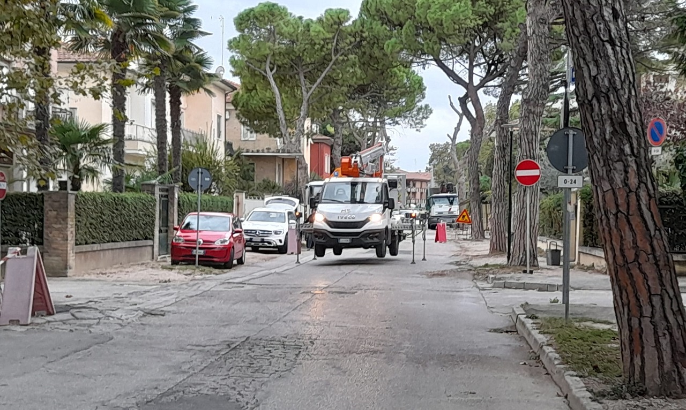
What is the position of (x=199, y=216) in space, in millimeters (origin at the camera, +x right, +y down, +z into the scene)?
(-3899, 312, 21172)

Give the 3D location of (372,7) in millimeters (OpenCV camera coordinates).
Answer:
(1389, -9224, 36500)

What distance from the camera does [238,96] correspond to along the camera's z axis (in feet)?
148

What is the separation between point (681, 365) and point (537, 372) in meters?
2.02

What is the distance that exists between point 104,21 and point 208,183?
832 centimetres

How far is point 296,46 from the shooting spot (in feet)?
133

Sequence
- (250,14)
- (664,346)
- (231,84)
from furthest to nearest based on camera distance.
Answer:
(231,84) → (250,14) → (664,346)

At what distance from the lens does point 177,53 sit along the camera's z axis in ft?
85.1

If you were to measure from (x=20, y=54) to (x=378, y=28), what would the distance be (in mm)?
25862

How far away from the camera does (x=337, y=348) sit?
369 inches

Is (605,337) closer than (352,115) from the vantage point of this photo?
Yes

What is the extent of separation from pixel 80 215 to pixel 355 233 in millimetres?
7524

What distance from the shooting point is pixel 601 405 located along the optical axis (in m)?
6.11

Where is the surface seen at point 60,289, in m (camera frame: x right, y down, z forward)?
(-5.54, 1.66, 15.34)

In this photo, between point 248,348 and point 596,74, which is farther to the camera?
point 248,348

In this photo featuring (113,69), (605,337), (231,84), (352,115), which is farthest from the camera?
(352,115)

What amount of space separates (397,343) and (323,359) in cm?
141

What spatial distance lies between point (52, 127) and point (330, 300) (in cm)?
1039

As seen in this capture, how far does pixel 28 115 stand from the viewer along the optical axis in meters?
15.0

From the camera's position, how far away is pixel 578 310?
38.4ft

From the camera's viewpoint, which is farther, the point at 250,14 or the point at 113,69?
the point at 250,14

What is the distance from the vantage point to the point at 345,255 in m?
27.6

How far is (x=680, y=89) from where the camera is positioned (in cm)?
3131
